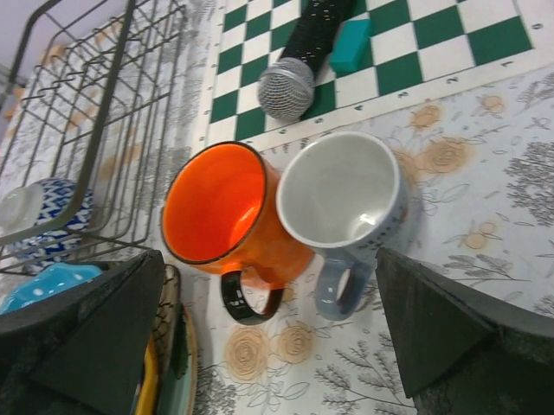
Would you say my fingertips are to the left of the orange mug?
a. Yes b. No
b.
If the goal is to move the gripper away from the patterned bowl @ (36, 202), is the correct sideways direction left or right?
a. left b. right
b.
